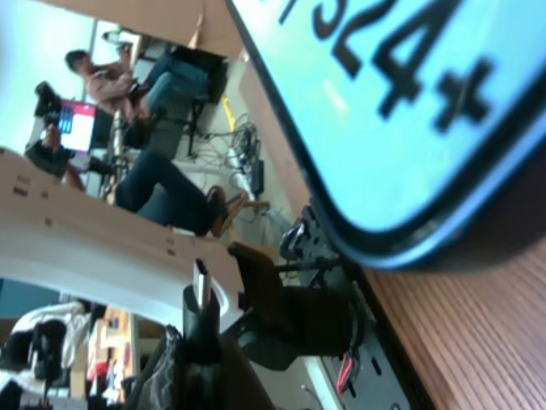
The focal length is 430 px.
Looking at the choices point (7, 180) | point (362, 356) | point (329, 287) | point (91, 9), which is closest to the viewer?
point (7, 180)

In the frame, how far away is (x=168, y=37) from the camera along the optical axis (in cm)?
77.5

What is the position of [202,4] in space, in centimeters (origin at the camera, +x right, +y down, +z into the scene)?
(-13.0, -36.7, 75.9)

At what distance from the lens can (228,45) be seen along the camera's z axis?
2.678ft

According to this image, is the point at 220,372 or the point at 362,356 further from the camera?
the point at 362,356

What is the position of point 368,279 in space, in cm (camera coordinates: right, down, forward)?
(9.2, 7.4, 43.8)

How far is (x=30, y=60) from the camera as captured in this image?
11.535ft

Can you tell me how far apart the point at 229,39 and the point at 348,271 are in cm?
55.4

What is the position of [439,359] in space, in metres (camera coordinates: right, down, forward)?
(0.129, 0.121, 0.356)

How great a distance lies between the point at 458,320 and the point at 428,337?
0.108 ft

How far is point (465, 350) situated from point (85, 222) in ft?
0.942

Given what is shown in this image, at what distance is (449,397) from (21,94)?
4.234m

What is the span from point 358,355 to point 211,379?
1.156 ft

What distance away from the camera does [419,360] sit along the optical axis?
0.372 meters

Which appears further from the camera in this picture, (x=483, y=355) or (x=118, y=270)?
(x=483, y=355)

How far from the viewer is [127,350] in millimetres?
1702

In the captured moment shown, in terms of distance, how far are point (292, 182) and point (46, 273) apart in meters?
0.410

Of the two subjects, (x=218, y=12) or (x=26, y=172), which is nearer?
(x=26, y=172)

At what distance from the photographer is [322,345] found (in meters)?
0.362

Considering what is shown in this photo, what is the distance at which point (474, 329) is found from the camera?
33.3cm

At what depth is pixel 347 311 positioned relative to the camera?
1.317 feet

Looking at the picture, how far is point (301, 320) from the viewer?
0.349 metres

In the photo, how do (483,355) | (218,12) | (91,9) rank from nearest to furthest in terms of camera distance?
(483,355), (91,9), (218,12)
